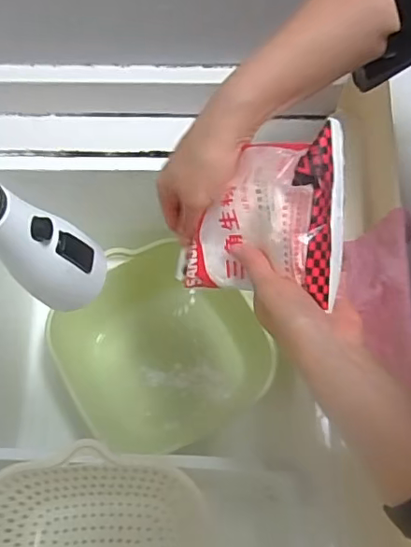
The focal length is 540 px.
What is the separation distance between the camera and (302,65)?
1.280 feet

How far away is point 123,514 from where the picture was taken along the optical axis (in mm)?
546

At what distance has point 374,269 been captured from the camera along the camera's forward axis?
1.590 feet

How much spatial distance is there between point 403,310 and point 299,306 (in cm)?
12.7

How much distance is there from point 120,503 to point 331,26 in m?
0.472

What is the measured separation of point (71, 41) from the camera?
67.3 cm

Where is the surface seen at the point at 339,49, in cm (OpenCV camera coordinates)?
(9.0, -14.8, 38.9)

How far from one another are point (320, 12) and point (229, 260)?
179 mm

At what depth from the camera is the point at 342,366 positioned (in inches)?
13.62

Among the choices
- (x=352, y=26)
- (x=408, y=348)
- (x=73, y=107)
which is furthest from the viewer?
(x=73, y=107)

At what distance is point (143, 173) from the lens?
2.006ft

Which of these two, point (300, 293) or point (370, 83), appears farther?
point (370, 83)

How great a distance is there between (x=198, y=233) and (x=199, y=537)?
1.042 feet

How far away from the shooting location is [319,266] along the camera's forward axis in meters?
0.376

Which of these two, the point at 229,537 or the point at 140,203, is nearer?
the point at 229,537

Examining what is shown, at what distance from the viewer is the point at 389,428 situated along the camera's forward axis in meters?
0.325

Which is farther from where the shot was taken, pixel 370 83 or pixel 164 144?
pixel 164 144

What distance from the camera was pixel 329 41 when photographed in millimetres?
383

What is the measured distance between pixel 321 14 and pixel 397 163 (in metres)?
0.277

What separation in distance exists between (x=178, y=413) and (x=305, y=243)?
375 mm

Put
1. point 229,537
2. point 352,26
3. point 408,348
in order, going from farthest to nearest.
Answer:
point 229,537
point 408,348
point 352,26

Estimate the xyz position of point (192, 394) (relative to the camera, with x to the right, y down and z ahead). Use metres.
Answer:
(-0.016, 0.159, 0.686)

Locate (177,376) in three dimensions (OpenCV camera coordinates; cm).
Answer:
(-3.8, 13.9, 70.4)
